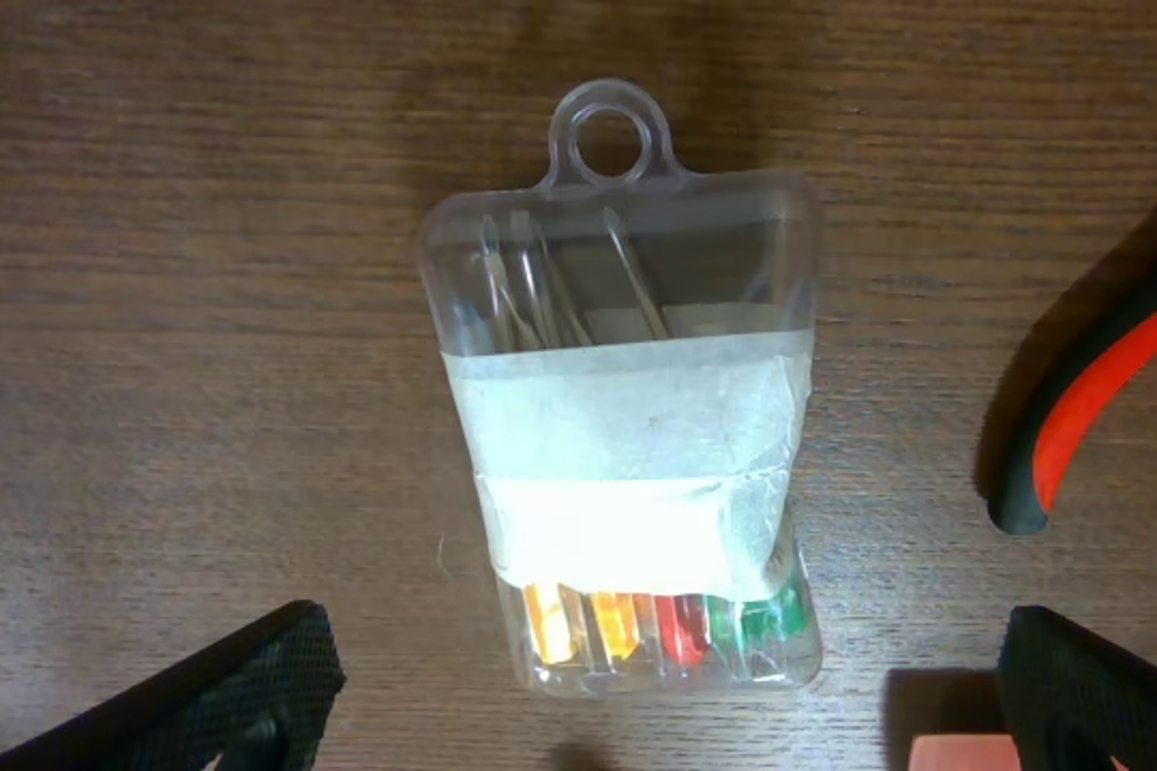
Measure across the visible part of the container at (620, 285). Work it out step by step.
Actual size ~ 6.3 cm
Edge pixels: (453, 387), (808, 387)
Size in the image = 808 - 453 = 355 px
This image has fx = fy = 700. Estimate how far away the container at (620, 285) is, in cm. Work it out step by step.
Depth = focal length * actual size / size in the image = 700 * 6.3 / 355 = 12.4 cm
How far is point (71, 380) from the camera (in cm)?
15.4
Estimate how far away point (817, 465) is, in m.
0.166
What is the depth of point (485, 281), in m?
0.121
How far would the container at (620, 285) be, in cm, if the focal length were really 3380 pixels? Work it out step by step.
Depth = focal length * actual size / size in the image = 3380 * 6.3 / 355 = 60.0 cm
